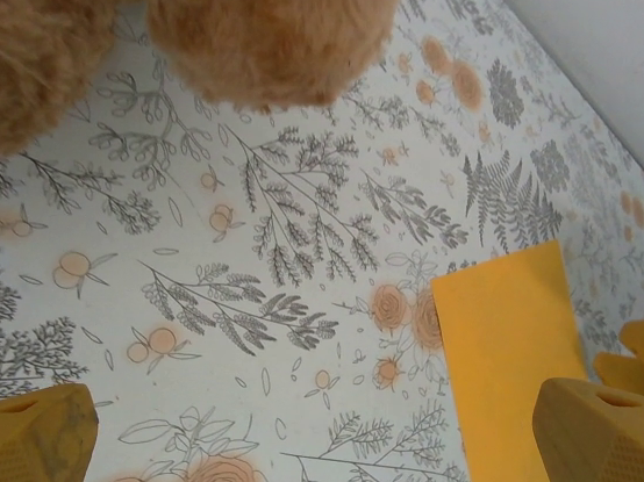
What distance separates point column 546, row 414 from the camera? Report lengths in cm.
9.2 cm
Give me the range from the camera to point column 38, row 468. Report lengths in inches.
3.0 in
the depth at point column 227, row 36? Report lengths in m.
0.093 m
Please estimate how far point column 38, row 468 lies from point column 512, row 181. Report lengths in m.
0.393 m
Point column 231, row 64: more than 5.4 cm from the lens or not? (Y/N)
Y
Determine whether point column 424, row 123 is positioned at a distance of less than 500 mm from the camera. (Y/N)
Y
